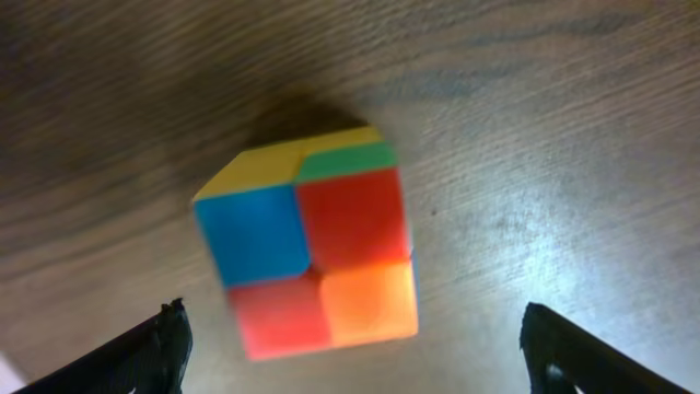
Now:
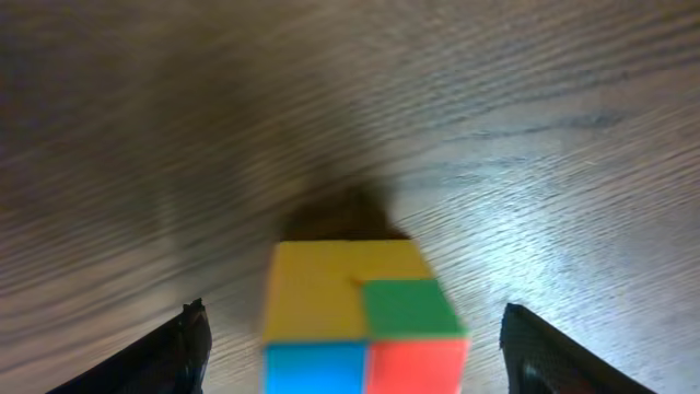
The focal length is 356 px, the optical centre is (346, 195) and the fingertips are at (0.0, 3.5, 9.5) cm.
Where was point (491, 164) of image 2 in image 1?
[487, 72]
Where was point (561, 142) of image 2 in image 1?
[559, 49]
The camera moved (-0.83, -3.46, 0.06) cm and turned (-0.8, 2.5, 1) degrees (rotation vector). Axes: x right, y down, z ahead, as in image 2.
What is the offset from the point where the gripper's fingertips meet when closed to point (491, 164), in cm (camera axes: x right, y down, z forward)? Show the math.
Same point in image 1: (487, 72)
Lens distortion: small
With the camera's turn undone = (487, 72) rotated by (0.8, -2.5, -1) degrees = (468, 66)
Parallax in y = 66 - 164 = -98 px
Pixels from centre = 66 - 195 = -129 px
Depth = (focal length · move down - pixels from centre · move ahead) / parallax = (356 · (-3.46) - (-129) · 0.06) / (-98) = (-1231.76 - (-7.74)) / (-98) = -1224.02 / (-98) = 12.5 cm
Right of the camera = (x - centre x) · depth / focal length = (491 - 346) · 12.5 / 356 = 5.1 cm
Down from the camera = (y - centre y) · depth / focal length = (164 - 195) · 12.5 / 356 = -1.1 cm
From the fingertips = (right, down, depth) - fingertips = (5.1, -1.1, 12.5) - (0.0, 3.5, 9.5) = (5.1, -4.6, 3.0) cm
Between the fingers? no
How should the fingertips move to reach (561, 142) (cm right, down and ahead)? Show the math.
Same point in image 1: (559, 49)
Lens distortion: small
With the camera's turn undone = (559, 49) rotated by (0.8, -2.5, -1) degrees = (537, 43)
Parallax in y = 43 - 142 = -99 px
Pixels from centre = 43 - 195 = -152 px
Depth = (focal length · move down - pixels from centre · move ahead) / parallax = (356 · (-3.46) - (-152) · 0.06) / (-99) = (-1231.76 - (-9.12)) / (-99) = -1222.64 / (-99) = 12.3 cm
Right of the camera = (x - centre x) · depth / focal length = (561 - 346) · 12.3 / 356 = 7.4 cm
Down from the camera = (y - centre y) · depth / focal length = (142 - 195) · 12.3 / 356 = -1.8 cm
From the fingertips = (right, down, depth) - fingertips = (7.4, -1.8, 12.3) - (0.0, 3.5, 9.5) = (7.4, -5.3, 2.8) cm
Between the fingers? no
